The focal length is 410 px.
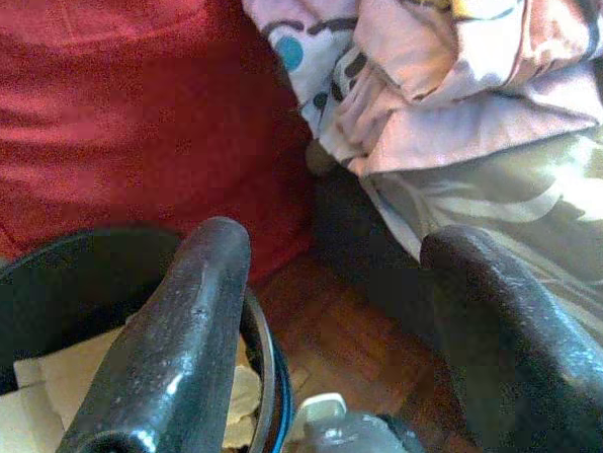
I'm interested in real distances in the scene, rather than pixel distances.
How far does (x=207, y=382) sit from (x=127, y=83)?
0.33m

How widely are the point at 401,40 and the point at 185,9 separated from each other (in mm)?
173

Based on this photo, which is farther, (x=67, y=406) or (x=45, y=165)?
(x=67, y=406)

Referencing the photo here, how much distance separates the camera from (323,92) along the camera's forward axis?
1.221 ft

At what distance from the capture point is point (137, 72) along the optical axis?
0.33 metres

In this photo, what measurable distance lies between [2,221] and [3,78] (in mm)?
150

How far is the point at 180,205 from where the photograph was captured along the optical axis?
470 millimetres

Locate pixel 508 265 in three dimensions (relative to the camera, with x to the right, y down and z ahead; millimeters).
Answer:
(39, 7, 76)

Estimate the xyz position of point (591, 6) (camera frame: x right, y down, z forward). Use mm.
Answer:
(192, -146, 263)

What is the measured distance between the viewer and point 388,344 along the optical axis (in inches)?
25.42

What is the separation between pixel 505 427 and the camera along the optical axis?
6.6 cm

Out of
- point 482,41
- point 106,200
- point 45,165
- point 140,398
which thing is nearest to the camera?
point 140,398

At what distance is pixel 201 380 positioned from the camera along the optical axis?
61 mm

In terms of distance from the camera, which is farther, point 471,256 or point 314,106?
point 314,106

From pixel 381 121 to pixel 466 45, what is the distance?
0.09 m

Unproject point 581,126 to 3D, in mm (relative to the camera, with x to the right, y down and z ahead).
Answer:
(205, -74, 293)

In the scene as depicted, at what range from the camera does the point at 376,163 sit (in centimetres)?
32.0

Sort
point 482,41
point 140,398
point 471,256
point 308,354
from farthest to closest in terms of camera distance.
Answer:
point 308,354 > point 482,41 > point 471,256 > point 140,398

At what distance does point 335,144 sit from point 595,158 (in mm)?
209

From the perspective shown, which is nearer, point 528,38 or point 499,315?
point 499,315

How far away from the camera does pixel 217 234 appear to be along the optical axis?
0.290 feet

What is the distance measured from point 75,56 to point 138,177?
0.465 feet

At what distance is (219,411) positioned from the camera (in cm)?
7.1
